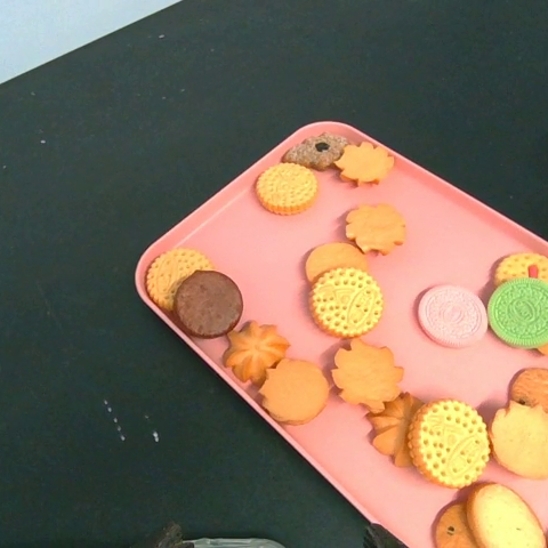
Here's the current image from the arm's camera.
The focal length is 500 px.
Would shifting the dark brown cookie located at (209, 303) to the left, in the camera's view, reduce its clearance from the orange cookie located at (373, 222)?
No.

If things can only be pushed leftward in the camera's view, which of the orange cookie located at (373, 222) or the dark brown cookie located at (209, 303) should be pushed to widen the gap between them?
The dark brown cookie.

